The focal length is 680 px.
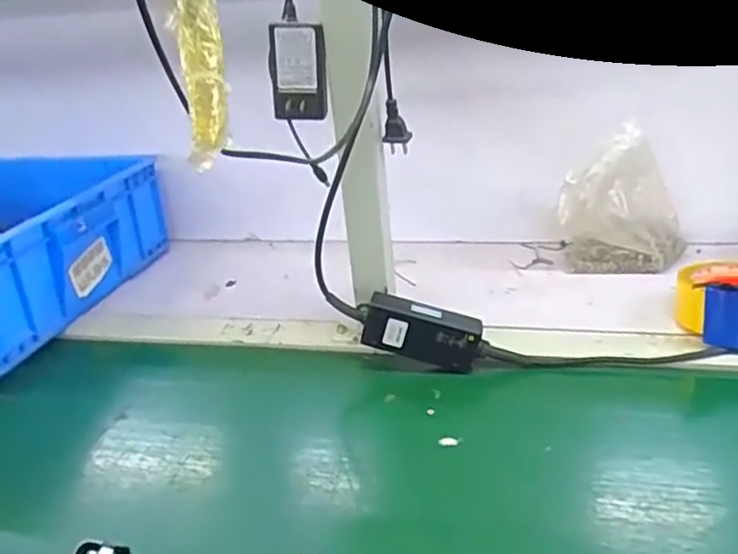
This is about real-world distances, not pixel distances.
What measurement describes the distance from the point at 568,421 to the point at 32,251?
1.987 ft

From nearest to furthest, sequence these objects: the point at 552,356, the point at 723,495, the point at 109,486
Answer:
the point at 723,495 → the point at 109,486 → the point at 552,356

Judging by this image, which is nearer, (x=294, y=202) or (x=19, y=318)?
(x=19, y=318)

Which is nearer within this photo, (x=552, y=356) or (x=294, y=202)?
(x=552, y=356)

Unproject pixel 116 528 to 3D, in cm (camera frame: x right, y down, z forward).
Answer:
(-20.6, 20.5, 55.2)

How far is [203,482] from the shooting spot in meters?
0.586

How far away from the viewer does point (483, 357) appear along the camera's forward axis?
677 mm

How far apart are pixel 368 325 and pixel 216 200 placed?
474mm

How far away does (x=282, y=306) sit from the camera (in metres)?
0.864

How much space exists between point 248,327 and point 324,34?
0.353 m

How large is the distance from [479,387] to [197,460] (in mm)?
275

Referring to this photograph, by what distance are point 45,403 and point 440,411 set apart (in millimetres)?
481

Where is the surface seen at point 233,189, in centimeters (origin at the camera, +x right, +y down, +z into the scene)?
(-20.9, -13.5, 104.5)

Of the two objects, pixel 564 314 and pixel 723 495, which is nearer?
pixel 723 495

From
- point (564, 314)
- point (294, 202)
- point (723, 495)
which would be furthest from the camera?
point (294, 202)

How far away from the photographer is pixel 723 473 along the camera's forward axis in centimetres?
54.2

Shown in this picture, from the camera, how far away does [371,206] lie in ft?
2.197

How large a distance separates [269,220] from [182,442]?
50.4 cm

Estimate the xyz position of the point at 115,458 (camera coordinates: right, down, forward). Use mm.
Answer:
(-228, 163, 610)

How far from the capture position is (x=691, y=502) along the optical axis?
0.514 meters

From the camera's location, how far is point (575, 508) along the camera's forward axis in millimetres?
526

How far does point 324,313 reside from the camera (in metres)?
0.835

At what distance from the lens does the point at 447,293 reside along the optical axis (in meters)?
0.825
